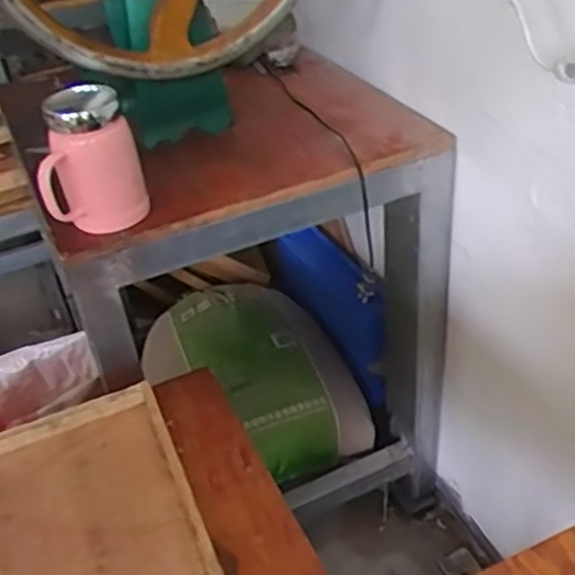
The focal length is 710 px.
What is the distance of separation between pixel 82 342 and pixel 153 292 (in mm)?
453

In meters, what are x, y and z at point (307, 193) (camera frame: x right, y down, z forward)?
(0.023, -0.110, 0.838)

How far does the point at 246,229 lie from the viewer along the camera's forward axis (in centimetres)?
82.2

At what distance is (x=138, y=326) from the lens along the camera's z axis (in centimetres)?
152.9

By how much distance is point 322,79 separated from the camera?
1.067 meters

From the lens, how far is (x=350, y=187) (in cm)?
86.5

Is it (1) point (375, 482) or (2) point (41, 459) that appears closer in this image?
(2) point (41, 459)

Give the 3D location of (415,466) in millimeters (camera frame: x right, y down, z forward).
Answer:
(228, 319, 1263)

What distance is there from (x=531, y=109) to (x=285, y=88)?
0.424m

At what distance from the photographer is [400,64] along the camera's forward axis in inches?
40.90

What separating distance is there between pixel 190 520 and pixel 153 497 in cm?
5.7

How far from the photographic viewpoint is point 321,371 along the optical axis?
1.295 meters

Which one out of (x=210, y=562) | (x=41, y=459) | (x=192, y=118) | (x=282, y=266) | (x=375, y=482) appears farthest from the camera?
(x=282, y=266)

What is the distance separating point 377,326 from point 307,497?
0.310 metres

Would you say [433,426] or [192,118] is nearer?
[192,118]

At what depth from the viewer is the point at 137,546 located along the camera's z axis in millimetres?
642

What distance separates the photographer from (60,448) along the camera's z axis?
74.5 cm

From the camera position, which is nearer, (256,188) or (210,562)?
(210,562)

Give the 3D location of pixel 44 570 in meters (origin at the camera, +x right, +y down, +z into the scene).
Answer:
(-0.213, 0.248, 0.630)

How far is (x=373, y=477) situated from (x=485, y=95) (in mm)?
683

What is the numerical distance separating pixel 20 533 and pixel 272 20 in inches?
23.71

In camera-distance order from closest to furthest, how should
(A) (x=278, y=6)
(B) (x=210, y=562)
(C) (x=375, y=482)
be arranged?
(B) (x=210, y=562)
(A) (x=278, y=6)
(C) (x=375, y=482)

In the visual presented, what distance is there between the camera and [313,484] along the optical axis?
1205 mm
